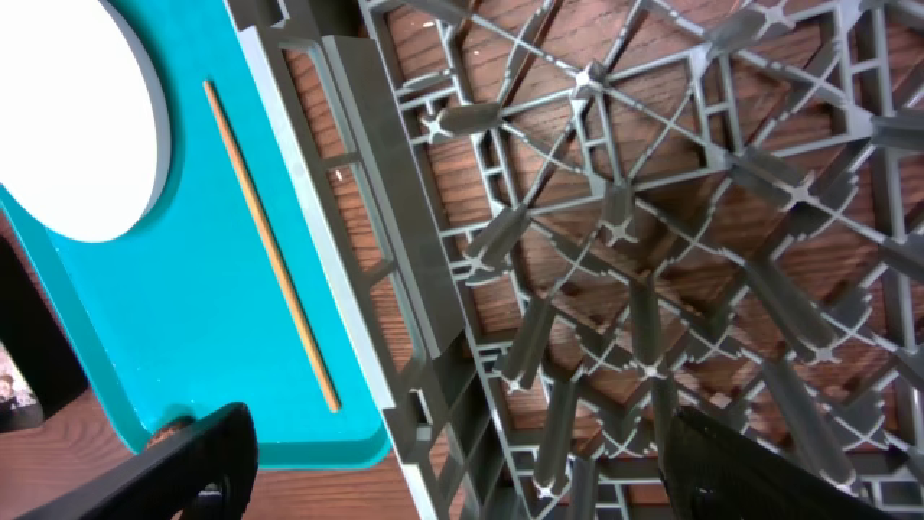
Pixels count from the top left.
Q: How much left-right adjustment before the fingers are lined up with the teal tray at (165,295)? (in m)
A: left: 0.24
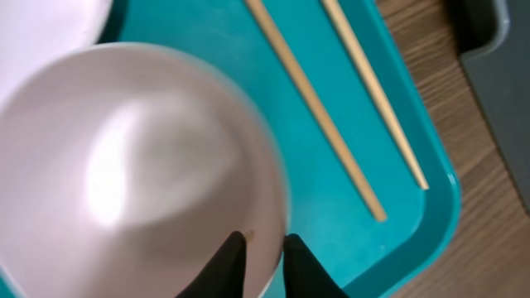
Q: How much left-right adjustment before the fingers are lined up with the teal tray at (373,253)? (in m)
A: right: 0.08
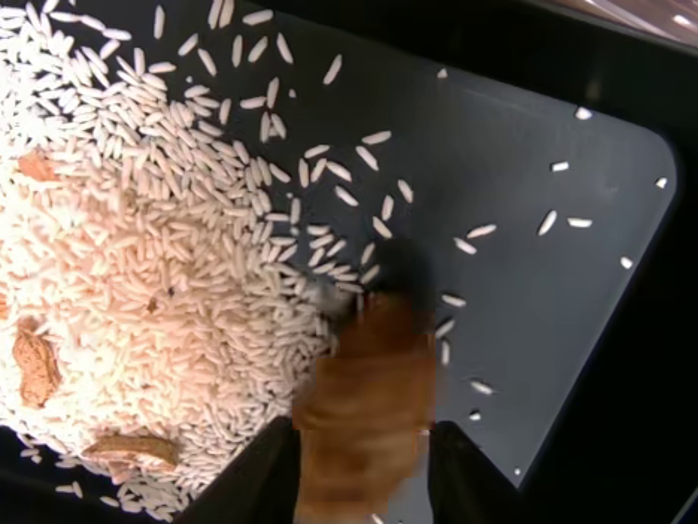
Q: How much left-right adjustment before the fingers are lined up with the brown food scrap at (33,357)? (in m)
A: left: 0.10
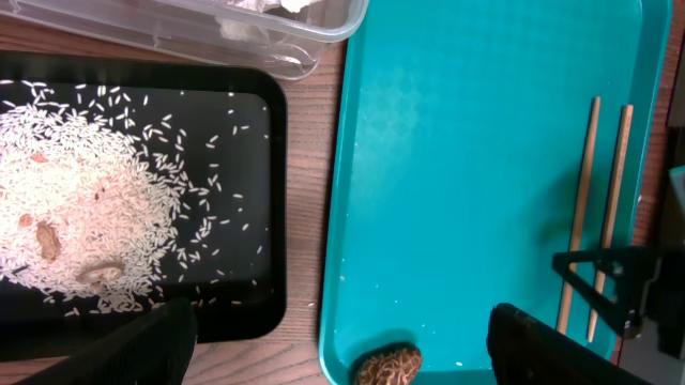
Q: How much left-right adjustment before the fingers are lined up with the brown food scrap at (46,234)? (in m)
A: left: 0.20
